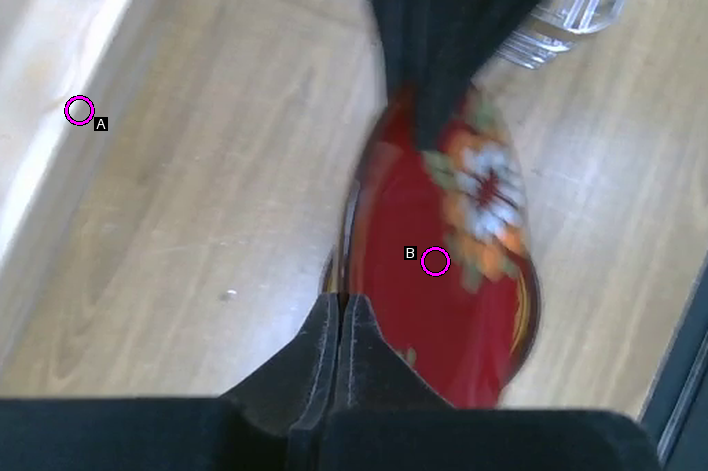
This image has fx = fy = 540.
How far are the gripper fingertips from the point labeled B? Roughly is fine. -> 68mm
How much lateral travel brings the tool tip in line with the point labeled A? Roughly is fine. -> left 184mm
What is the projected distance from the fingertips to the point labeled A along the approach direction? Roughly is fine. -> 208mm
